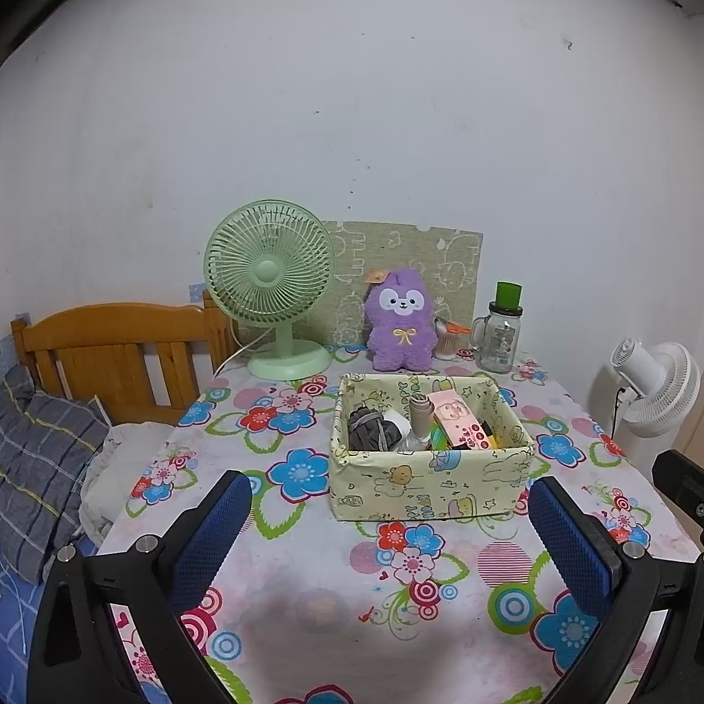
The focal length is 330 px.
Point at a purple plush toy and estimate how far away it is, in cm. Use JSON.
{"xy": [401, 325], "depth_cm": 64.8}
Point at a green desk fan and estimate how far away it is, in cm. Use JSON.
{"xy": [271, 282], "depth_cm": 48.4}
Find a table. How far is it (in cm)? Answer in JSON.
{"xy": [331, 612], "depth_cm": 23.2}
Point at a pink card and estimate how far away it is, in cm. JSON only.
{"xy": [461, 425], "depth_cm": 33.9}
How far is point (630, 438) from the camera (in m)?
1.048
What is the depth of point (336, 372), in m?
0.650
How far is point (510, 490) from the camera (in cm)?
32.1
